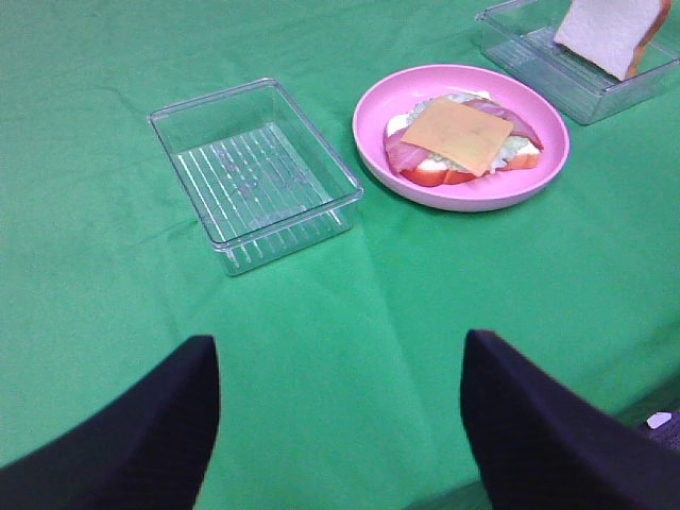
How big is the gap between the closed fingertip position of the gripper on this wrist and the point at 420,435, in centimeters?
26.5

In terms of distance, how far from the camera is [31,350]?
39.4 centimetres

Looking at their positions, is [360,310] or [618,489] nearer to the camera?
[618,489]

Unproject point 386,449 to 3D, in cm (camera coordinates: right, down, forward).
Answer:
(3.2, 14.5, 35.0)

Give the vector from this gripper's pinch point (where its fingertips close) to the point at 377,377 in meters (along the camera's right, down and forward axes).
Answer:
(0.029, 0.075, 0.262)

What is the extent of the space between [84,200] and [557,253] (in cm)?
43.3

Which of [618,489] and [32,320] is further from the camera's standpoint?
[32,320]

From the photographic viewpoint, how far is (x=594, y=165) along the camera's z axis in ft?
1.748

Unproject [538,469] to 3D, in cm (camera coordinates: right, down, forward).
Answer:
(3.1, 3.7, 8.2)

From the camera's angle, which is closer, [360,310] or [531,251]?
[360,310]

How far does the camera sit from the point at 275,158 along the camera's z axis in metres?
0.533

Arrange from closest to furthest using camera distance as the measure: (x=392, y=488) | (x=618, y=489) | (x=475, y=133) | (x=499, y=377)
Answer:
(x=618, y=489) → (x=499, y=377) → (x=392, y=488) → (x=475, y=133)

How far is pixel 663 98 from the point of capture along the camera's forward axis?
0.607 meters

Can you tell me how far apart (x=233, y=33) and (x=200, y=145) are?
0.749 ft

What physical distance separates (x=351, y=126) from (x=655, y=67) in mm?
327

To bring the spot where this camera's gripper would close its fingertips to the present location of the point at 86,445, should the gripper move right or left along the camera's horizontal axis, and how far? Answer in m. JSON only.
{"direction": "left", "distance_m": 0.035}

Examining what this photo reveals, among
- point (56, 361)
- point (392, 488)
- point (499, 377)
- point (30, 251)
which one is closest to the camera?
point (499, 377)

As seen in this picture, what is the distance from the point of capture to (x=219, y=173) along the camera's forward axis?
0.519m

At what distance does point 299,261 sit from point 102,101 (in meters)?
0.325

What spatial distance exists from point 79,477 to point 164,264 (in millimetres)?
398

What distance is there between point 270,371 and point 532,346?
0.199 metres

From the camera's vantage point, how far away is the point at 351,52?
0.669 m

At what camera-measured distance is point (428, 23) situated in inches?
28.16

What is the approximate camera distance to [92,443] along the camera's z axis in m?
0.075

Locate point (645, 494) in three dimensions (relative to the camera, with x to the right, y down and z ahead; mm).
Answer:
(35, 30, 60)

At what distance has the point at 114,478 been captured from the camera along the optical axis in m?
0.067

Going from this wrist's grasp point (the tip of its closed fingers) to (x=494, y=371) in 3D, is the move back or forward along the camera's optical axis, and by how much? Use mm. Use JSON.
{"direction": "back", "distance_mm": 21}
